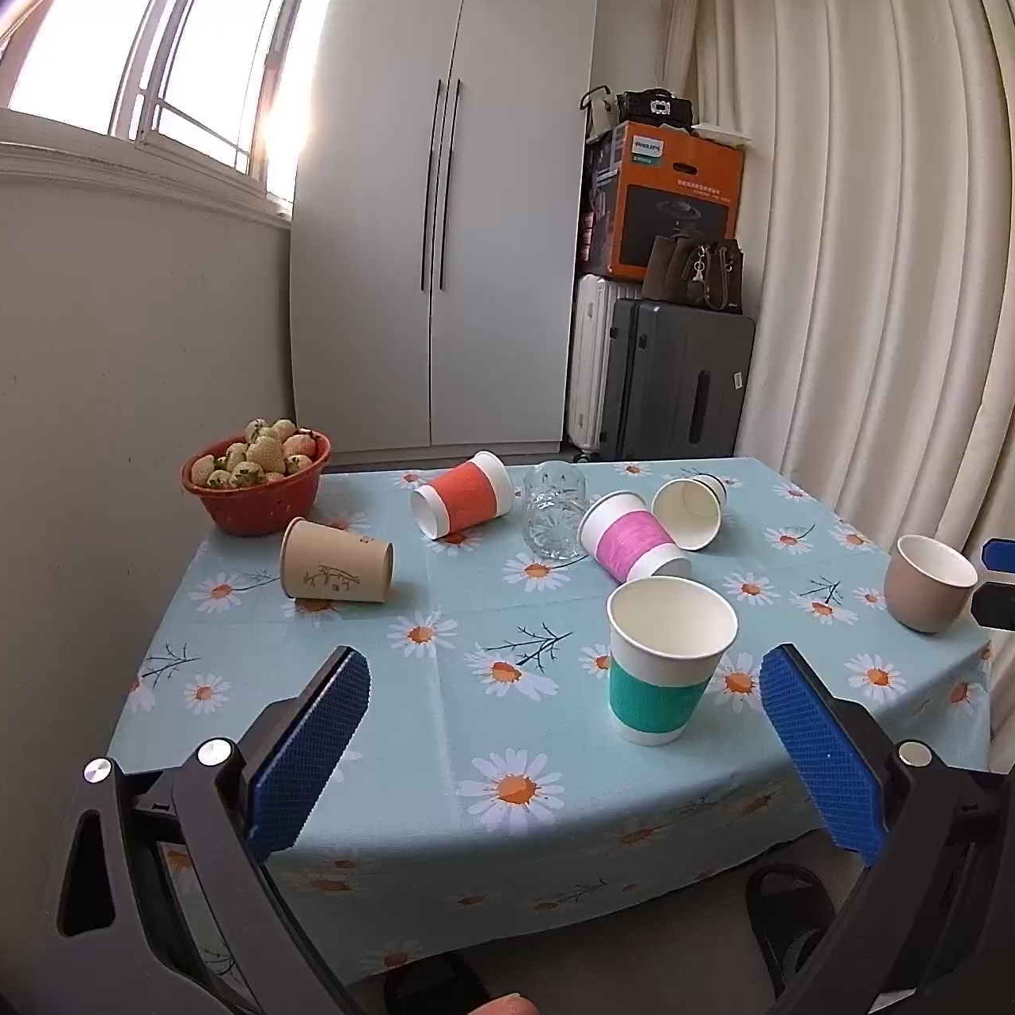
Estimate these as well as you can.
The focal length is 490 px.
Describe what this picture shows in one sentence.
A gripper with blue pads reaches towards a table with a daisy-patterned cloth, which holds several cups, a clear glass and a red bowl of pale fruit, with a wardrobe and stacked luggage behind.
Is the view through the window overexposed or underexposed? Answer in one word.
Overexposed
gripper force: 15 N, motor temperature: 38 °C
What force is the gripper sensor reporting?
The gripper force reading is 15 N.
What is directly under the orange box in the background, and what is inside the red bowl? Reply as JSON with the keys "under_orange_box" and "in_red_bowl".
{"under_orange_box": "suitcases", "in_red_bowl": "pale strawberries"}
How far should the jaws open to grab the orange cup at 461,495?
About 6.5 cm.
